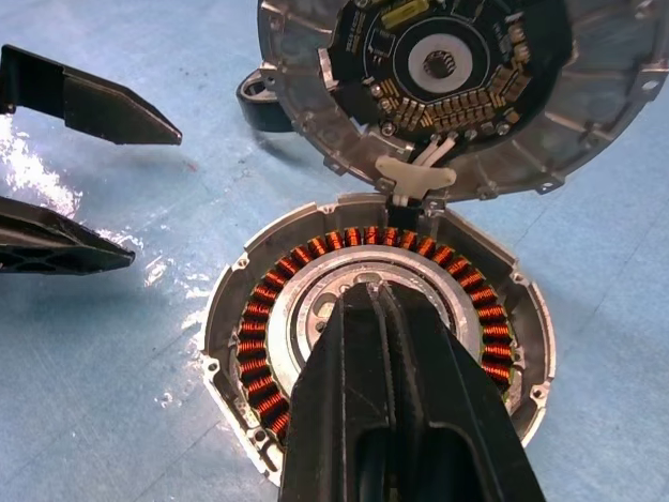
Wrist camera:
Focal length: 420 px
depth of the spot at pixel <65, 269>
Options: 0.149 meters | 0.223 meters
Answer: 0.149 meters
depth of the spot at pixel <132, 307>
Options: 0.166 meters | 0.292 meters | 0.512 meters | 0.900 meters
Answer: 0.166 meters
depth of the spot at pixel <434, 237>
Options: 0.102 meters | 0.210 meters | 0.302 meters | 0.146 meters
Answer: 0.146 meters
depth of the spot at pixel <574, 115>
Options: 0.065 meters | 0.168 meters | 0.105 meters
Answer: 0.105 meters
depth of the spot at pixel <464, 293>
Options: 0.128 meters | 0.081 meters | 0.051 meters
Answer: 0.128 meters
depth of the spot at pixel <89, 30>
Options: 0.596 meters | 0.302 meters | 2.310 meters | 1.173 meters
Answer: 0.302 meters
